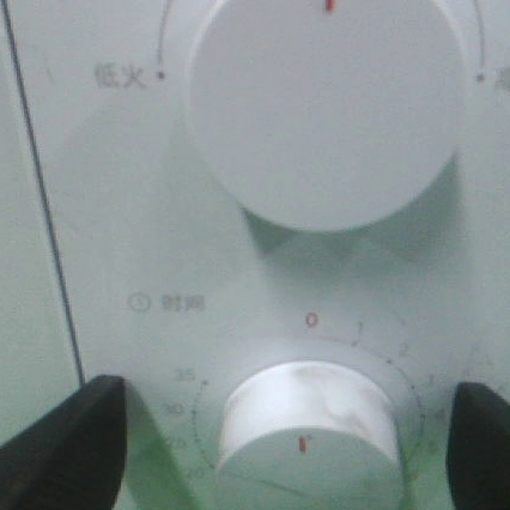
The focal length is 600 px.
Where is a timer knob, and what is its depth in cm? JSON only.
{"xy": [313, 450], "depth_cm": 10.8}
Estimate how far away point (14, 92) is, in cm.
9.3
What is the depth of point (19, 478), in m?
0.076
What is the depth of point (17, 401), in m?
0.123
